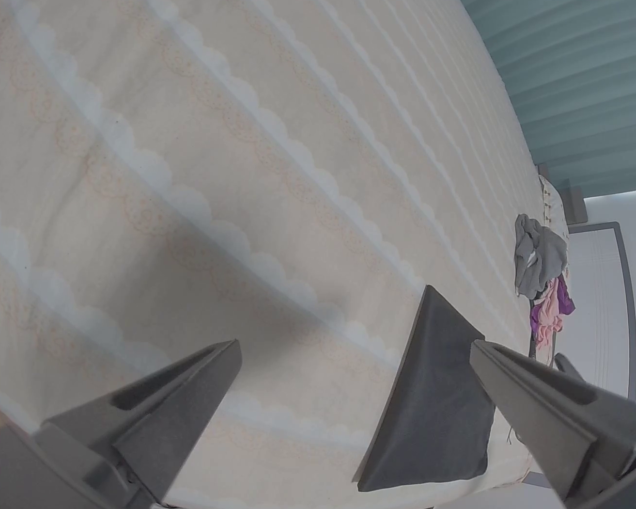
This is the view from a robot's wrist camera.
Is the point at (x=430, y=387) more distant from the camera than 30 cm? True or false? false
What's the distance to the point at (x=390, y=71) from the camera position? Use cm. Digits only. 23.8
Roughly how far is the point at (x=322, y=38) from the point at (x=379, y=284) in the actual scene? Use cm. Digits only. 23.0
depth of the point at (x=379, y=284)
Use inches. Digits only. 8.2
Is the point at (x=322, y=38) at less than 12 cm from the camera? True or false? false
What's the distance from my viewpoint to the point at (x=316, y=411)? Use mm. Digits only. 166
